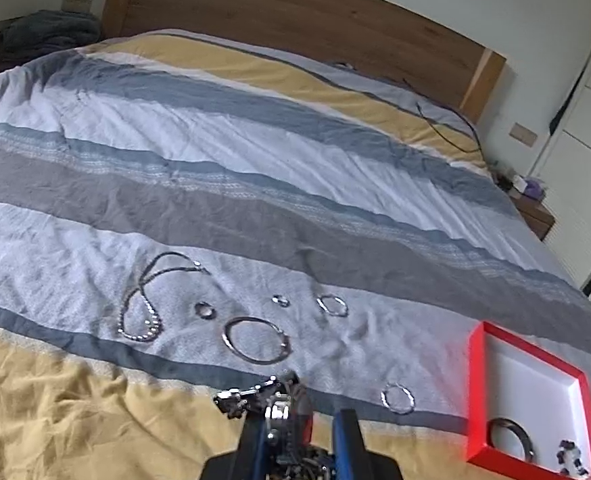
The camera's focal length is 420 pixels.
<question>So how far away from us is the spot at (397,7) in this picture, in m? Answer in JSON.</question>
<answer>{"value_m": 1.643}</answer>
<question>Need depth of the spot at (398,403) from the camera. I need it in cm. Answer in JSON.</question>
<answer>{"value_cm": 40.8}</answer>
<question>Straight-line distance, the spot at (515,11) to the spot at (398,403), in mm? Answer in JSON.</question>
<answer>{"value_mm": 2068}</answer>
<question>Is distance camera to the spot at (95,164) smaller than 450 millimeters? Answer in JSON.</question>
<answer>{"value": false}</answer>
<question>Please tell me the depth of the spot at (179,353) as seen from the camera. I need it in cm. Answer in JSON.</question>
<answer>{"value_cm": 37.5}</answer>
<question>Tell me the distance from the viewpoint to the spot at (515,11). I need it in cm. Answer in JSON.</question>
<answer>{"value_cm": 163.8}</answer>
